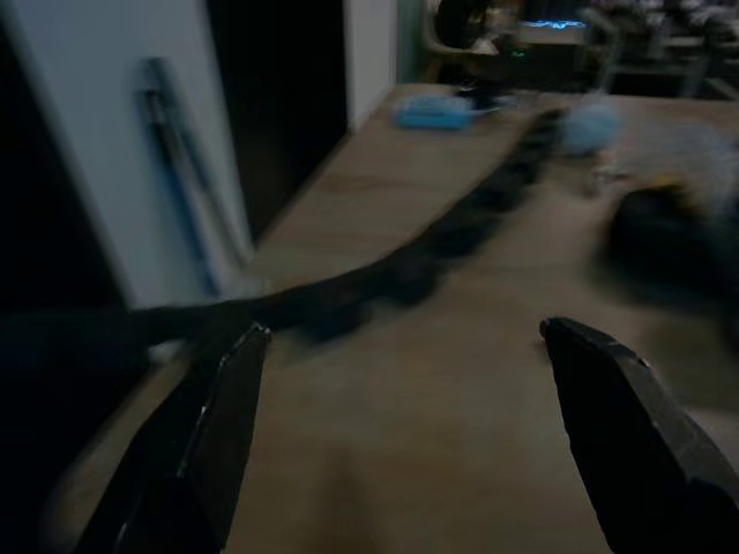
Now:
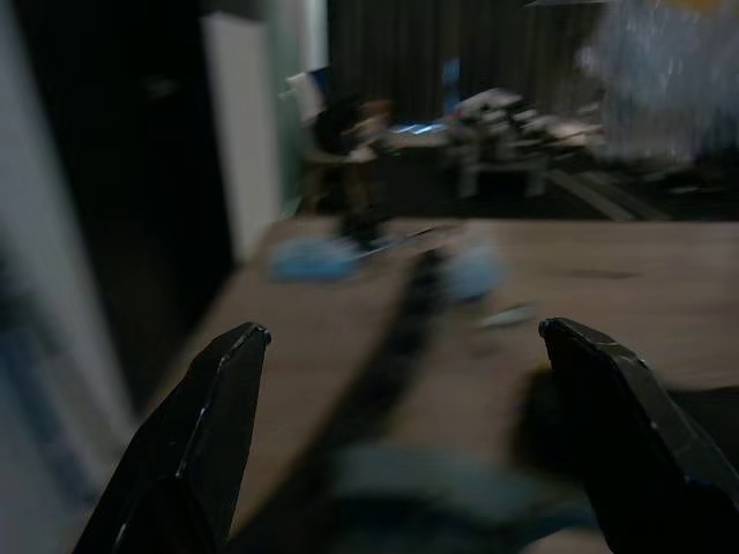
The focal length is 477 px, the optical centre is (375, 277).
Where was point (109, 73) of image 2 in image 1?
out of view
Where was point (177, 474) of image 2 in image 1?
on the gripper
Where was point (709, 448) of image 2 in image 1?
on the gripper
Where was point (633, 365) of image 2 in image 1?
on the gripper
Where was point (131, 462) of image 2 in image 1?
on the gripper
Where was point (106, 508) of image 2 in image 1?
on the gripper
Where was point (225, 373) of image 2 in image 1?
on the gripper
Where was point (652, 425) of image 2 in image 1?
on the gripper
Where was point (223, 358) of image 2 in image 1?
on the gripper
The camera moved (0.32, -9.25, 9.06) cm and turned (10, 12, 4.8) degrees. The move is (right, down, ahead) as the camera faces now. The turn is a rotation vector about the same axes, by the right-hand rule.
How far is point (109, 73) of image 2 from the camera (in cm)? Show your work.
Match in image 1: out of view, so can't triangulate
Depth ≈ 87.1 cm
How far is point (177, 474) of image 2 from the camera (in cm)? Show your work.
Match in image 1: it moves with the camera, so can't triangulate
Depth ≈ 6.4 cm
